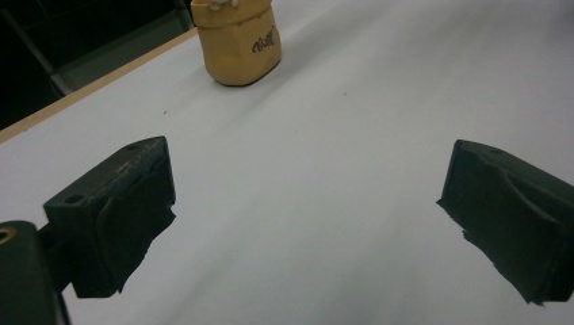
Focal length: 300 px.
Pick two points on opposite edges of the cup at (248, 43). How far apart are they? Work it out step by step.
Physical size ≈ 8.1 cm
Edges: (201, 43), (280, 43)
Size in the image = 280 − 201 = 79 px
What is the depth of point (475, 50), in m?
0.266
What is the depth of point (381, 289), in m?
0.136
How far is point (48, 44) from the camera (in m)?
1.323
